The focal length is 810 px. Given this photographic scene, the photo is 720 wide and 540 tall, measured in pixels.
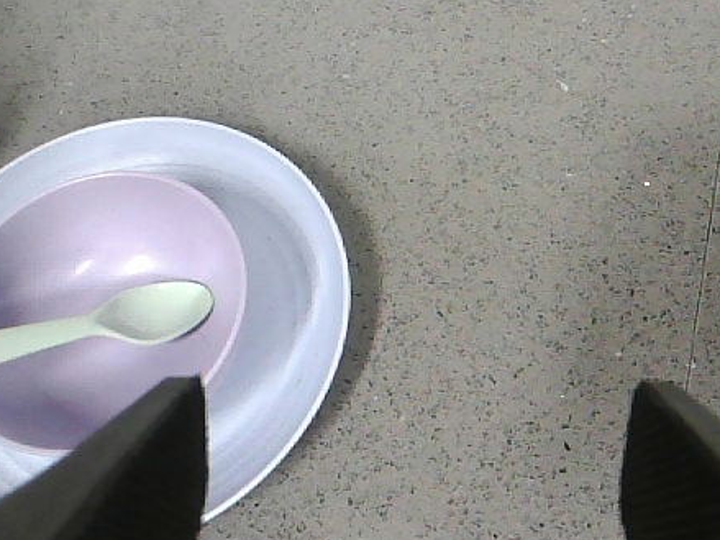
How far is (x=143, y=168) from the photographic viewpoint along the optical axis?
45.8 centimetres

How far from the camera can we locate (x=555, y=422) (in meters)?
0.381

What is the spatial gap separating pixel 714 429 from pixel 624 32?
42.9 centimetres

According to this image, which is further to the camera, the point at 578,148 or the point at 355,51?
the point at 355,51

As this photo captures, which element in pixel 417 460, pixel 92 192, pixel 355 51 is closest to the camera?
pixel 417 460

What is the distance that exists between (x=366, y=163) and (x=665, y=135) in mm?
168

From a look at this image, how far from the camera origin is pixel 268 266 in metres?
0.430

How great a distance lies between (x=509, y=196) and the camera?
439mm

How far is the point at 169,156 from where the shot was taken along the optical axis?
0.457 metres

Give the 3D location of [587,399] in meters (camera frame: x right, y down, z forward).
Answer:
(0.108, 0.062, 0.384)

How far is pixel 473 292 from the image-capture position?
0.416m

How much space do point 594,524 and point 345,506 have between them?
11.1 cm

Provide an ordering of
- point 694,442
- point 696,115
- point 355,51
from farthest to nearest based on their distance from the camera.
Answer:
point 355,51 > point 696,115 > point 694,442

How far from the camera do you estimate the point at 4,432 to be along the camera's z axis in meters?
0.353

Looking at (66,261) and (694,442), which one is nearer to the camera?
(694,442)

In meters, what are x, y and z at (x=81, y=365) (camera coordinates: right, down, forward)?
(-0.134, 0.046, 0.410)

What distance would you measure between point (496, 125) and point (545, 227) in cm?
7.2

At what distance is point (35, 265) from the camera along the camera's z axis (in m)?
0.414

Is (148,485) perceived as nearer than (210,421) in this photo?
Yes

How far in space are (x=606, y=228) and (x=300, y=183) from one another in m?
0.162

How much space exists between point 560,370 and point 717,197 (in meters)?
0.131

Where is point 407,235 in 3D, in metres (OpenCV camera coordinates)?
(0.026, -0.019, 0.436)

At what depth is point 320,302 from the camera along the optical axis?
0.408m
